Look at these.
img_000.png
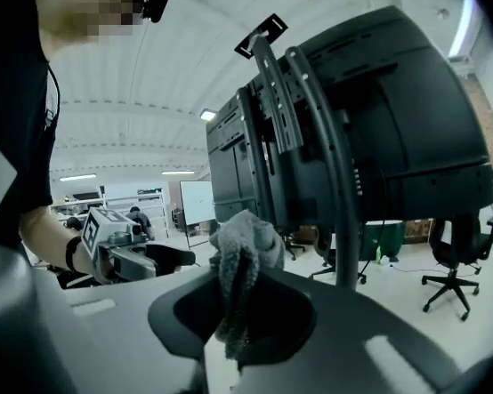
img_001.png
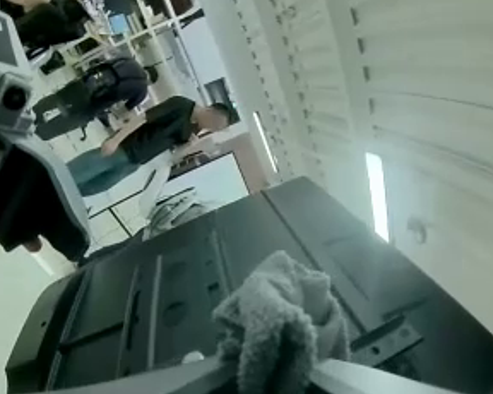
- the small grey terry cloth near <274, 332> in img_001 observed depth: 7.7 cm
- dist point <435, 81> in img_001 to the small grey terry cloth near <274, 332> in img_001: 186.7 cm
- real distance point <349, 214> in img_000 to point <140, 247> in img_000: 40.7 cm
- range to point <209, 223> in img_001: 55.7 cm
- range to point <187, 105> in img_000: 201.0 cm
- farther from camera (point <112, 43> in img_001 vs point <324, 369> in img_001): point <112, 43> in img_001
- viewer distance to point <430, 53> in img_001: 126.8 cm
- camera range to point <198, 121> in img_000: 243.4 cm
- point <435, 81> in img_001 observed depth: 132.1 cm
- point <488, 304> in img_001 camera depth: 131.9 cm
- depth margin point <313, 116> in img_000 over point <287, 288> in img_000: 20.4 cm
